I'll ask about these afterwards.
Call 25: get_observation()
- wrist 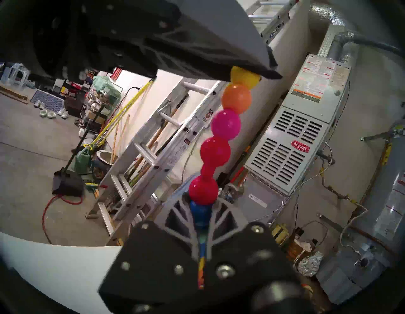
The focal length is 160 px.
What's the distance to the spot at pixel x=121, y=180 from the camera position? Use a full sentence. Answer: The camera sees the spot at pixel x=121, y=180 at a depth of 115.0 centimetres.
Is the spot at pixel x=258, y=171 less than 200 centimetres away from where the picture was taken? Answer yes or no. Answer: yes
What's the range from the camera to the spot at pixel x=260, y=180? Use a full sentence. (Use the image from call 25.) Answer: The picture puts the spot at pixel x=260, y=180 at a depth of 116.4 centimetres.
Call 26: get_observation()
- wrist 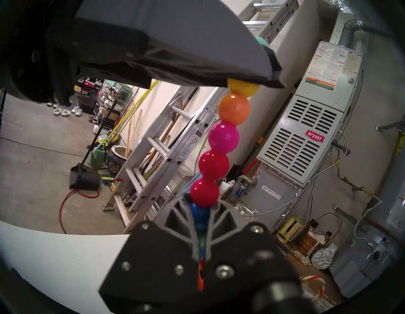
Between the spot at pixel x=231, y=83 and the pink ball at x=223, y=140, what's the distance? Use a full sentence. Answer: The distance from the spot at pixel x=231, y=83 to the pink ball at x=223, y=140 is 3.5 centimetres.
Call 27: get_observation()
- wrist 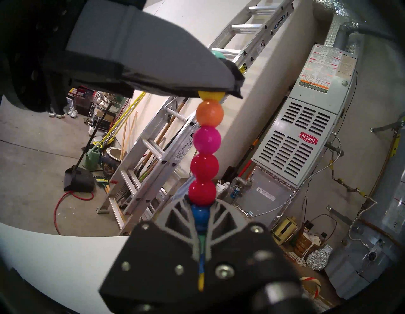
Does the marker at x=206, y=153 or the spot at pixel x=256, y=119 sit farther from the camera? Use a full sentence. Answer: Given the marker at x=206, y=153 and the spot at pixel x=256, y=119, the farther one from the lens is the spot at pixel x=256, y=119.
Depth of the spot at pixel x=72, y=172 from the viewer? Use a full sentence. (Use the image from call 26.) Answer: Along the camera's viewing axis, the spot at pixel x=72, y=172 is 139.6 centimetres out.
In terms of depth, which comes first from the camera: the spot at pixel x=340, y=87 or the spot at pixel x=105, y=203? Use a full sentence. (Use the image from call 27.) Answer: Between the spot at pixel x=340, y=87 and the spot at pixel x=105, y=203, the one that comes first in depth is the spot at pixel x=340, y=87.
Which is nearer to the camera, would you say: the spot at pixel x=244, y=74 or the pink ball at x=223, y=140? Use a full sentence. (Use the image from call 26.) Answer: Of the spot at pixel x=244, y=74 and the pink ball at x=223, y=140, the shallower in depth is the spot at pixel x=244, y=74.
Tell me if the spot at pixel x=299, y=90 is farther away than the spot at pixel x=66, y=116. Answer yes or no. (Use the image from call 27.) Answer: no
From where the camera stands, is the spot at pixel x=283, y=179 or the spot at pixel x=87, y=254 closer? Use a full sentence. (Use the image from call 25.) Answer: Looking at the spot at pixel x=283, y=179 and the spot at pixel x=87, y=254, the camera sits closer to the spot at pixel x=87, y=254.
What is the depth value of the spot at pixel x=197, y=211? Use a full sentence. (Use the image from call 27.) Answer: The spot at pixel x=197, y=211 appears at a camera distance of 10.5 centimetres.
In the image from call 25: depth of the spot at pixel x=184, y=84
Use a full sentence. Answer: The spot at pixel x=184, y=84 sits 118.2 centimetres from the camera.
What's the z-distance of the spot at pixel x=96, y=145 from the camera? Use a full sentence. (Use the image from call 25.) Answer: By my estimate, the spot at pixel x=96, y=145 is 197.8 centimetres from the camera.
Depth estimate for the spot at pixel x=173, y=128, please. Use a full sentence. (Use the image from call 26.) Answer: By my estimate, the spot at pixel x=173, y=128 is 168.1 centimetres from the camera.
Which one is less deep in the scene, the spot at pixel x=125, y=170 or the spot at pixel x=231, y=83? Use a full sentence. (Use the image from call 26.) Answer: Between the spot at pixel x=125, y=170 and the spot at pixel x=231, y=83, the lens is nearest to the spot at pixel x=231, y=83.
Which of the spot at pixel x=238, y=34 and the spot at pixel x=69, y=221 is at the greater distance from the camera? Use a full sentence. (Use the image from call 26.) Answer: Checking the spot at pixel x=238, y=34 against the spot at pixel x=69, y=221, the farther from the camera turns out to be the spot at pixel x=69, y=221.
